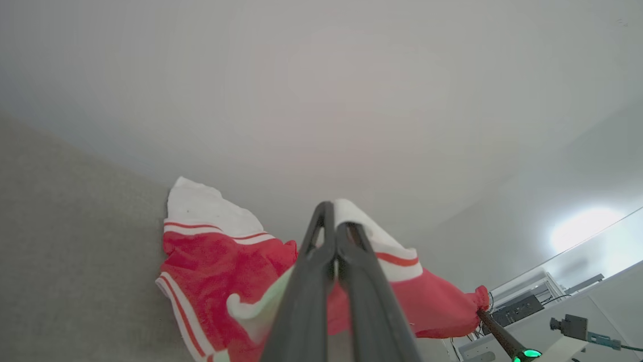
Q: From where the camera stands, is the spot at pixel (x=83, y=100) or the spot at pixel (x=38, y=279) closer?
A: The spot at pixel (x=38, y=279)
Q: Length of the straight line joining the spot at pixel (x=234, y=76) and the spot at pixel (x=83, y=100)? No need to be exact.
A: 200 mm
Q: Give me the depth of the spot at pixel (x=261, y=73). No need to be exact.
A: 387 mm
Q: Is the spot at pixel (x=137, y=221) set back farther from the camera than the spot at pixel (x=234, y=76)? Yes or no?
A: No
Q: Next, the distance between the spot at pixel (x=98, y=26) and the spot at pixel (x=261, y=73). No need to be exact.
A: 191 mm
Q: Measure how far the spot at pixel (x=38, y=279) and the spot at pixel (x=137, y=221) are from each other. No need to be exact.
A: 91 mm
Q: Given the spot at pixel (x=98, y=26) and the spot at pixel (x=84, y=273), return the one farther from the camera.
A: The spot at pixel (x=98, y=26)
